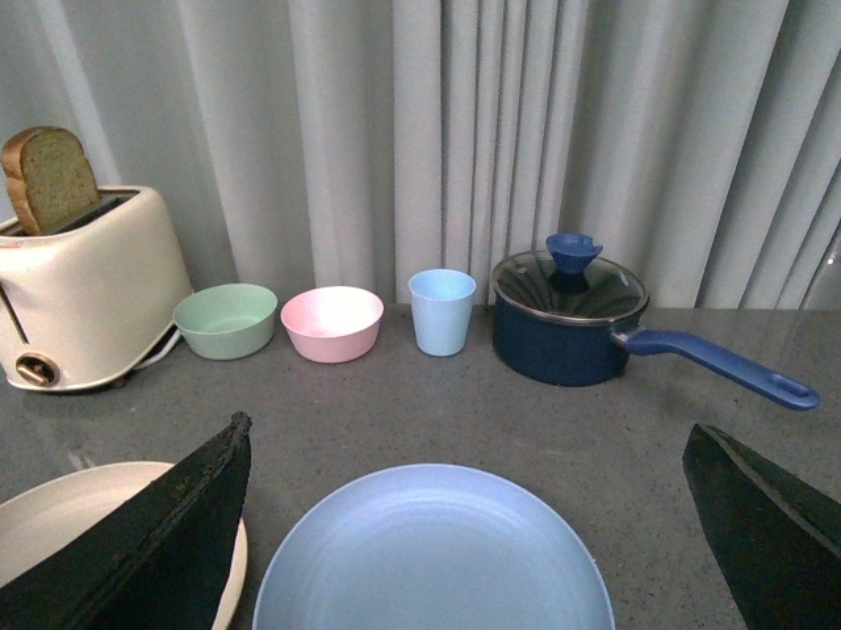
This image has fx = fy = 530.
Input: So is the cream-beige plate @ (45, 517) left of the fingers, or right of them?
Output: left
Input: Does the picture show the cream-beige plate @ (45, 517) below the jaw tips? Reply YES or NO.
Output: YES
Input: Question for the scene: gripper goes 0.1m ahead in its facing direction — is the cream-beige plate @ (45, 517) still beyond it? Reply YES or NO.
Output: YES
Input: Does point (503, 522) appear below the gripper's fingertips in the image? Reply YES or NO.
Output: YES
